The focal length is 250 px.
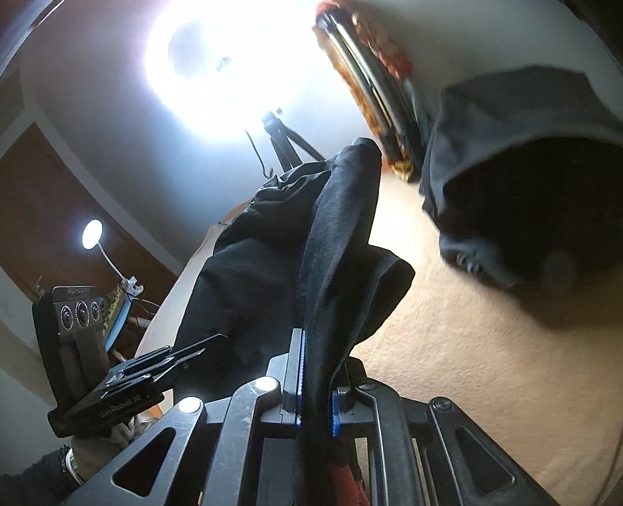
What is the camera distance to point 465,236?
0.19 metres

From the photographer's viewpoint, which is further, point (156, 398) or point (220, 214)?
point (220, 214)

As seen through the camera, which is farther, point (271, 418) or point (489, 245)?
point (489, 245)

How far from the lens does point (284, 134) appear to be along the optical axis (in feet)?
1.30

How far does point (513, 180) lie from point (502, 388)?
15.4 centimetres

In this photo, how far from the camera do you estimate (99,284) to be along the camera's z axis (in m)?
1.28

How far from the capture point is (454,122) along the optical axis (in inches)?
8.09

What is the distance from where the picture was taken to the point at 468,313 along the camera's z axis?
0.606ft

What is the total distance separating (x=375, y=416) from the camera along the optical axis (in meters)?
0.06

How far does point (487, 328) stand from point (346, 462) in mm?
158

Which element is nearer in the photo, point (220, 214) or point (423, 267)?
point (423, 267)

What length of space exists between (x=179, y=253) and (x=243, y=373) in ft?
5.37

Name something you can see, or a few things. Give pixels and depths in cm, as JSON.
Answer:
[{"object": "pants", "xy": [268, 250], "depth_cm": 19.3}]

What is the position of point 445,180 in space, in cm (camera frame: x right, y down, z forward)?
(9.7, -5.5, 15.7)

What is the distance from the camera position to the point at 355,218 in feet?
0.37

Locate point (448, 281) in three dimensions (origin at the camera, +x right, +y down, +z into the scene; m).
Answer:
(0.134, 0.025, 0.218)

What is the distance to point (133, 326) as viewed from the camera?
884 millimetres
